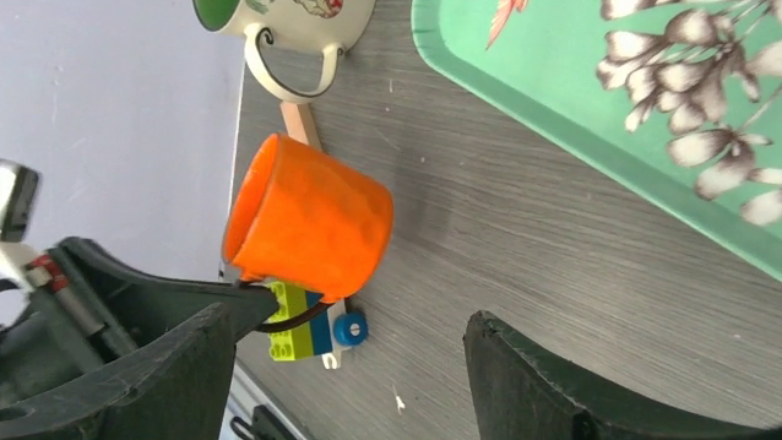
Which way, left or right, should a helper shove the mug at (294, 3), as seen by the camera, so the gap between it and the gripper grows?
Left
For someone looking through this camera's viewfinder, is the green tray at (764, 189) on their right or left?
Right
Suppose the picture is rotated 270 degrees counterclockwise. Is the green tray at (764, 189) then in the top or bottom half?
Bottom
